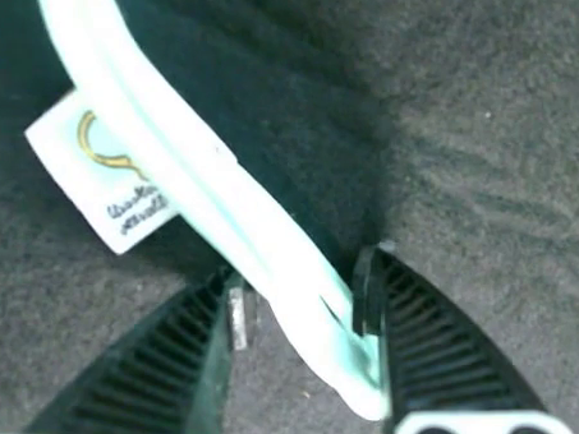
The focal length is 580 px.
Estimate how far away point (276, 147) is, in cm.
13.2
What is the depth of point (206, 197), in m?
0.115
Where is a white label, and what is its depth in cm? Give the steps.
Location: (114, 175)
Endpoints: (46, 111), (147, 235)
Size in pixels = √((147 - 46)² + (235 - 111)²) = 160 px
Real size ≈ 3.2 cm
Depth = focal length · real size / size in pixels = 580 · 3.2 / 160 = 11.6 cm
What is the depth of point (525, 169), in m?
0.146
